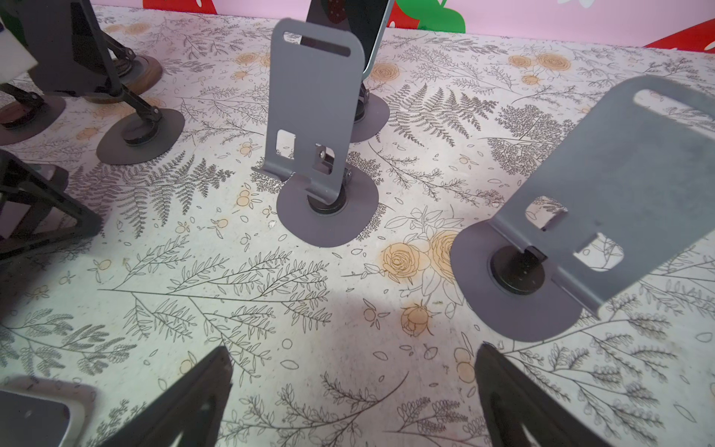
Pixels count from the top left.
What's nearer the camera in this picture, pixel (x=634, y=64) or pixel (x=132, y=250)? pixel (x=132, y=250)
Work out how much farther pixel (x=524, y=78) lies from the camera than pixel (x=114, y=166) does. 5 cm
What is the depth value of pixel (x=489, y=296)? 17 cm
